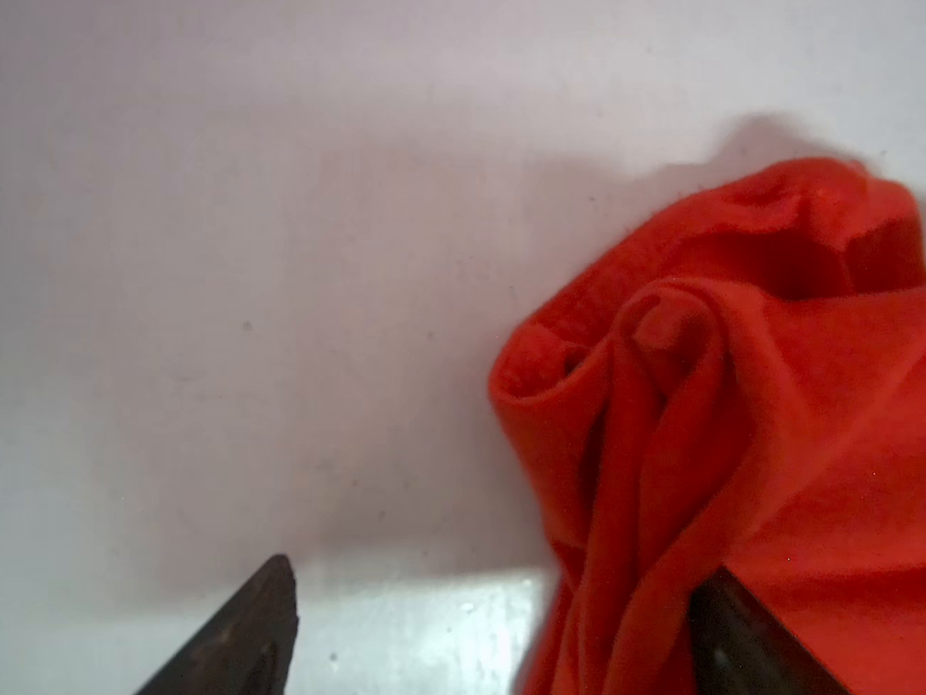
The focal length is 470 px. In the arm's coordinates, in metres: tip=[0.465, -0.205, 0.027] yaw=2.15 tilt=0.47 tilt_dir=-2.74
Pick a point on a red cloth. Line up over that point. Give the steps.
Red cloth: pixel (751, 364)
Going straight down, the gripper lands at: (467, 554)
Offset right in the picture ≈ 0.045 m
Offset up in the picture ≈ 0.043 m
Picture right, in the arm's axes = (cos(yaw), sin(yaw)) = (cos(2.15), sin(2.15)) = (-0.547, 0.837)
Picture up, in the arm's axes = (-sin(yaw), cos(yaw)) = (-0.837, -0.547)
Move = offset right * picture right + offset up * picture up = 0.045 * (-0.547, 0.837) + 0.043 * (-0.837, -0.547) = (-0.061, 0.014) m
Goal = tip + move = (0.465, -0.205) + (-0.061, 0.014) = (0.404, -0.191) m
Distance to move = sqrt((-0.061)^2 + 0.014^2) = 0.063 m
Lined up to begin with (within 0.02 m)? 0.063 >= 0.02, so no
